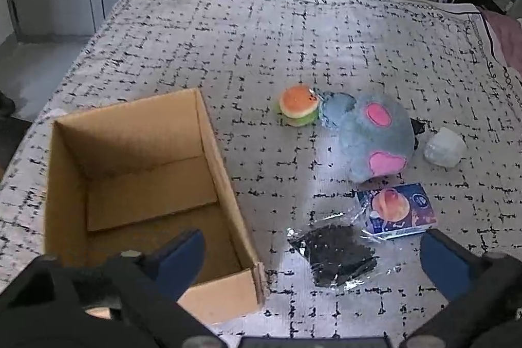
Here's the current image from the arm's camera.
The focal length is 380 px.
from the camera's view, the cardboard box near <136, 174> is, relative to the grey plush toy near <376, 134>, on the left.
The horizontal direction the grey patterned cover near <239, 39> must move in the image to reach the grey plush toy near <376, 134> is right.
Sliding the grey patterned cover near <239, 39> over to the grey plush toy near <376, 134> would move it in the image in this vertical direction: down.
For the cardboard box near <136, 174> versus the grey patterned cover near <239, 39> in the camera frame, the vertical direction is down.
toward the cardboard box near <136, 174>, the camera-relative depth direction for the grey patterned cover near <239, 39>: closer
